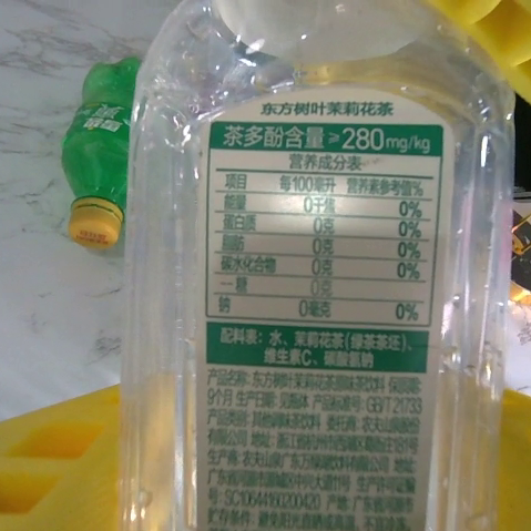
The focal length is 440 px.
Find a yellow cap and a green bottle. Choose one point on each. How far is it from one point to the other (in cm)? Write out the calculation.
Yellow cap: pixel (95, 221), depth ≈ 26.7 cm
Green bottle: pixel (95, 144), depth ≈ 28.3 cm
Gap in the image plane ≈ 5.2 cm
Depth gap = 28.3 - 26.7 = 1.6 cm
Distance = sqrt(gap in the image plane^2 + depth gap^2) = sqrt(5.2^2 + 1.6^2) = 5.4 cm
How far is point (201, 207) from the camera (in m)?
0.061
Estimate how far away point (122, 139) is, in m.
0.290
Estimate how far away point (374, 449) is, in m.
0.060
